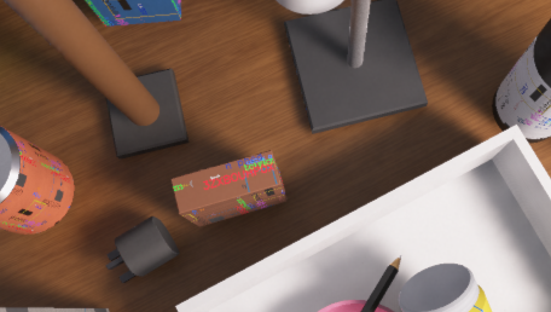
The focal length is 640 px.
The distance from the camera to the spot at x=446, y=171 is 493 millimeters.
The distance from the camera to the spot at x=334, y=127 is 580 millimeters.
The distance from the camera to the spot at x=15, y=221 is 528 millimeters.
